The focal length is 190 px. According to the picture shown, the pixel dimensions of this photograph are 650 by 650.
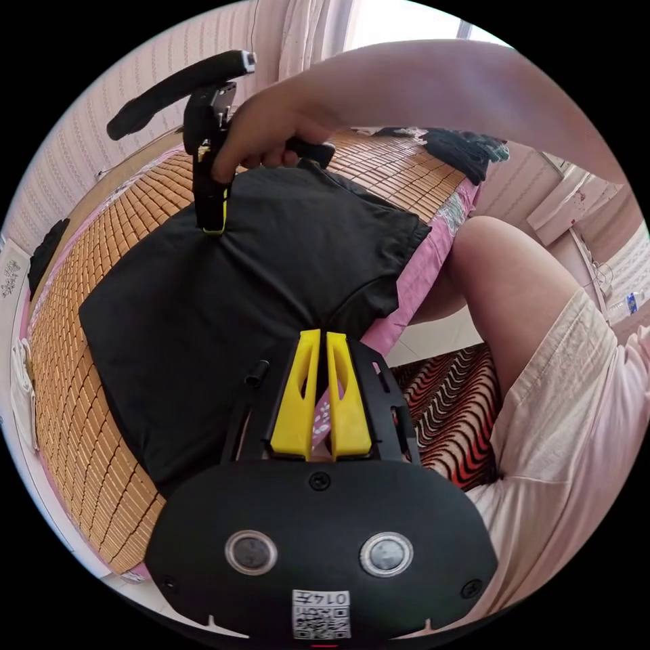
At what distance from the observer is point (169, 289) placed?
0.177m

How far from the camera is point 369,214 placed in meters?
0.237

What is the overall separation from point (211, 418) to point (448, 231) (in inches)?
18.54

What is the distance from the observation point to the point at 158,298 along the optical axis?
0.172 metres

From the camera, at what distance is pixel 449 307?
400mm

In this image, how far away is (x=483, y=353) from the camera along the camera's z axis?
0.226 meters

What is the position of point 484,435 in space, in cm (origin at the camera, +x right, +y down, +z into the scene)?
(19.5, 12.8, 16.8)

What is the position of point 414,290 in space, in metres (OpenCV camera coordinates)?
(0.122, -0.060, 0.250)

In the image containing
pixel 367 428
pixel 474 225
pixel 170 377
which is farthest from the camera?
pixel 474 225

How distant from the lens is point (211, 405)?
0.153 meters

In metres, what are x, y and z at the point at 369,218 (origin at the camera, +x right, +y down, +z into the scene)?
(0.058, -0.159, 0.234)

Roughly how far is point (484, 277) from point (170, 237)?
47.6 cm

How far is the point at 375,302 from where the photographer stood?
0.198 metres

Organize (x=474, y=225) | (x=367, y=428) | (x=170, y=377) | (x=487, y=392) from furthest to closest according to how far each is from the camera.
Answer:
1. (x=474, y=225)
2. (x=487, y=392)
3. (x=170, y=377)
4. (x=367, y=428)

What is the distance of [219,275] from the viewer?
0.189m

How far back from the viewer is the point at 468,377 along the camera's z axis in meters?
0.229

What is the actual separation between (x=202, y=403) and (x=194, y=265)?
15.8 cm

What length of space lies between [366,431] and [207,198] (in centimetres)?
23.6

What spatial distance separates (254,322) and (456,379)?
29.2 centimetres

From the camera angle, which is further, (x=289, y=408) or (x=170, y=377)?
(x=170, y=377)

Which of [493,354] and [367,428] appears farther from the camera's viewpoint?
[493,354]

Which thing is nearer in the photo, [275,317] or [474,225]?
[275,317]

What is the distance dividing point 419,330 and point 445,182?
2.183ft
